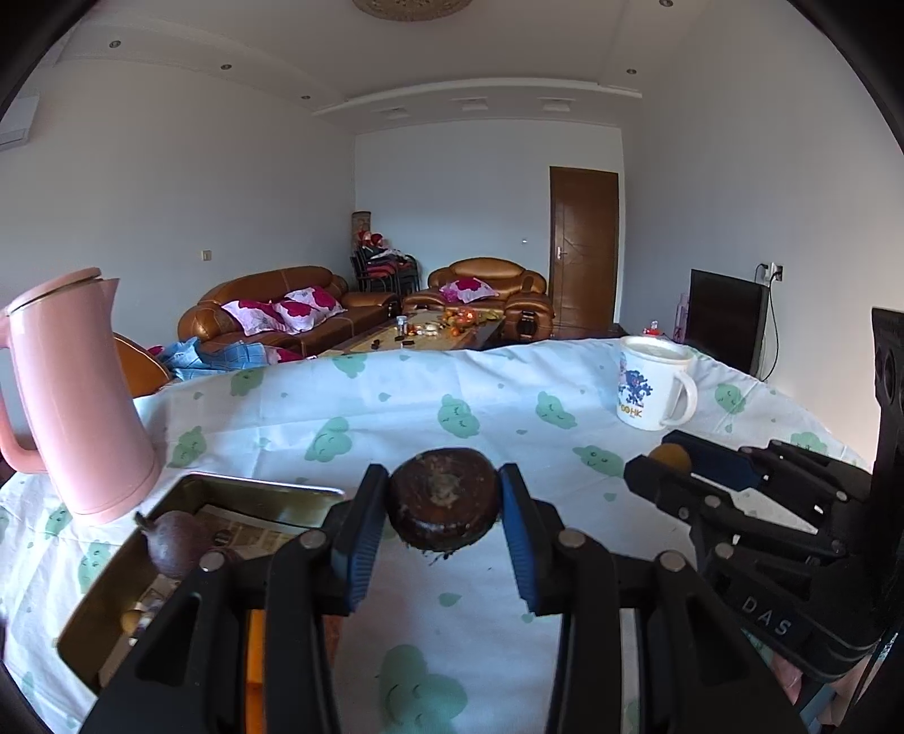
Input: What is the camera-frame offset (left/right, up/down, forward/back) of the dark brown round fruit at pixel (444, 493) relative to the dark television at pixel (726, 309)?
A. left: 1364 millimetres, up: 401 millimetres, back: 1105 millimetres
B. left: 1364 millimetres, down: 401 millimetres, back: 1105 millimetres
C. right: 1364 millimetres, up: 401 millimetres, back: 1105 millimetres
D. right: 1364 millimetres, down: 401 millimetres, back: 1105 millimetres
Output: B. left: 1364 millimetres, down: 401 millimetres, back: 1105 millimetres
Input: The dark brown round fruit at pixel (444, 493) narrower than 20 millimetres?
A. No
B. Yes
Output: A. No
